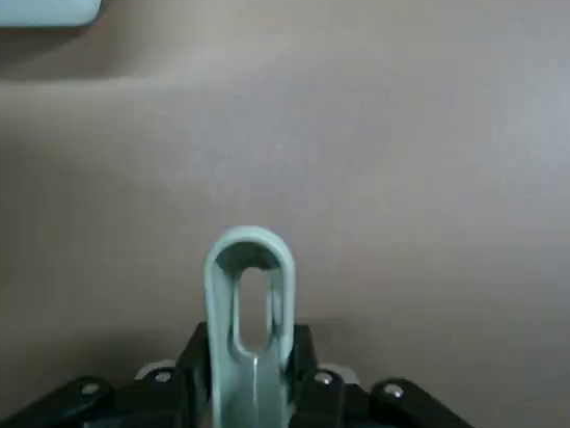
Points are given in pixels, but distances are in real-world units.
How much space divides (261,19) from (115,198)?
0.507 ft

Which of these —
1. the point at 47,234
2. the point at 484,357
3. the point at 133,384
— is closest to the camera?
the point at 133,384

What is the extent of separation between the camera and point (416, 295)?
240 millimetres

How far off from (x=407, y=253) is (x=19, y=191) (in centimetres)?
25.4

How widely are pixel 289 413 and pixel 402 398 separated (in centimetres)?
5.2

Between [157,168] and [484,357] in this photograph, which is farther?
[157,168]

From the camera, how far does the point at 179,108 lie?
0.265m

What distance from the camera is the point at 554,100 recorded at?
253mm

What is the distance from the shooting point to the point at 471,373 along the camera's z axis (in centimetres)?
23.1

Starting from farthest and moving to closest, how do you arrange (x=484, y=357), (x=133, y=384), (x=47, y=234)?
(x=47, y=234)
(x=484, y=357)
(x=133, y=384)

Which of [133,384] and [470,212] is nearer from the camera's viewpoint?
[133,384]

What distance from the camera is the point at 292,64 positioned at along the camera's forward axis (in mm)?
266

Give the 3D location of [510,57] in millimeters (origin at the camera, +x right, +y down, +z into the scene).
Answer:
(144, -100, 259)

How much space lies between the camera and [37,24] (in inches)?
10.18

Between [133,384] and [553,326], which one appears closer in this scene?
[133,384]

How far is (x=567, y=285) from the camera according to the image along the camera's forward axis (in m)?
0.236

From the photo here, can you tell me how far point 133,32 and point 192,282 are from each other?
0.579ft

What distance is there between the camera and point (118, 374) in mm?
241

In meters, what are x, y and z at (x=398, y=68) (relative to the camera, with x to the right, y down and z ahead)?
(0.073, -0.095, 0.262)

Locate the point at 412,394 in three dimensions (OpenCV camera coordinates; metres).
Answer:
(0.032, 0.045, 0.100)

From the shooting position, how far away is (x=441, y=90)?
0.258 metres

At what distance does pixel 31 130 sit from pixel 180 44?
11.7cm

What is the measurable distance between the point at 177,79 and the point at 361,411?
236mm
